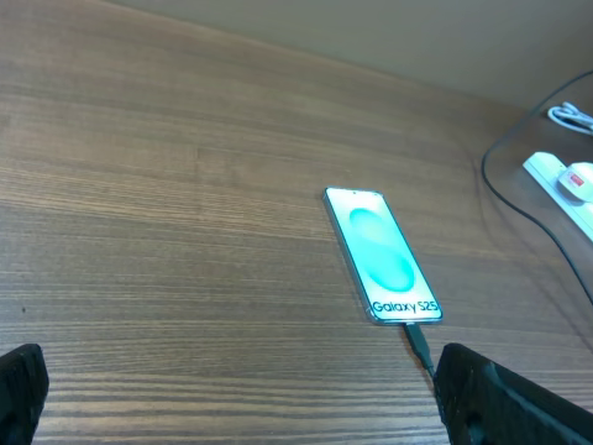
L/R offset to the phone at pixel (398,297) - 0.13 m right
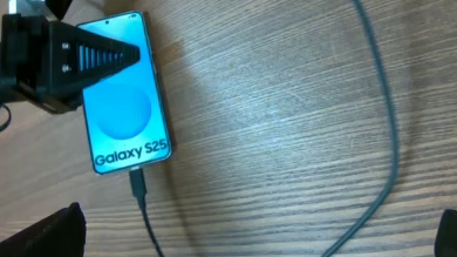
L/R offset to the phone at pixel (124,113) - 0.12 m left
